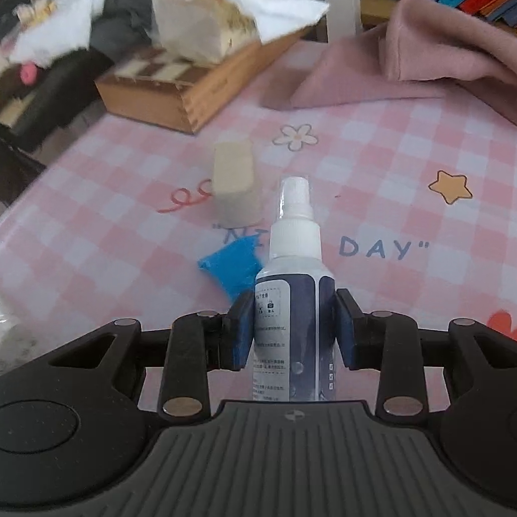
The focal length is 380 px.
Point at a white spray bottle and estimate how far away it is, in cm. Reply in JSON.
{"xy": [294, 290], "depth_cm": 12.5}
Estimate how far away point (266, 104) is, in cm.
37.4
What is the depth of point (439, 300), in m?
0.223
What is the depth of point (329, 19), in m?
0.426
